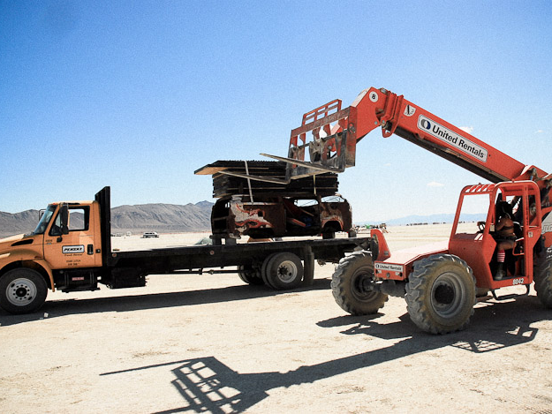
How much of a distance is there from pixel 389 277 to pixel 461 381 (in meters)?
2.78

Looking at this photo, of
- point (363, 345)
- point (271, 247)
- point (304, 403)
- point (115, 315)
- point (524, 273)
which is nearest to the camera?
point (304, 403)

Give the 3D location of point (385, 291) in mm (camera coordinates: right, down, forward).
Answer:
(1820, 1408, 8115)

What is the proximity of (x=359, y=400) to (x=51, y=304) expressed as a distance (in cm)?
972

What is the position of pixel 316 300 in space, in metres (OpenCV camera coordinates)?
(0.93, 2.14, 11.21)

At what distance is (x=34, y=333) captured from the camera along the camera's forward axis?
871cm

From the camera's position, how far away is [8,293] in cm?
1040

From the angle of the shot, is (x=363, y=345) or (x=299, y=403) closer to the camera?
(x=299, y=403)

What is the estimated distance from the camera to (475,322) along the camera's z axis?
324 inches

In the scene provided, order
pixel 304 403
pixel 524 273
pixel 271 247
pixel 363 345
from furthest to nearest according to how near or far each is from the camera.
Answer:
pixel 271 247 > pixel 524 273 > pixel 363 345 > pixel 304 403

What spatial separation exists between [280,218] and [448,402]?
9175 millimetres

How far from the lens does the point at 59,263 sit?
10875 millimetres

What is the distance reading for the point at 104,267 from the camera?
11.4 m

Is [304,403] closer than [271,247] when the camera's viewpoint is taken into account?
Yes

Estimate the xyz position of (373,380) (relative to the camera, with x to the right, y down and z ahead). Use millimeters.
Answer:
(1092, 1946, 5493)

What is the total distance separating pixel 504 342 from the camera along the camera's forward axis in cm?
690

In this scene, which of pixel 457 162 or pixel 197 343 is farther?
pixel 457 162

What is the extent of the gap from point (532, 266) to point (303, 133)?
17.7 feet

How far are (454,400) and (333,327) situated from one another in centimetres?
351

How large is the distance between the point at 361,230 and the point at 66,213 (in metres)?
60.8

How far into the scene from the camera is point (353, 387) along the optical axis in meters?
5.29

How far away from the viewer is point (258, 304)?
1103cm

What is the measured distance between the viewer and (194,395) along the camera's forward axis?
524cm
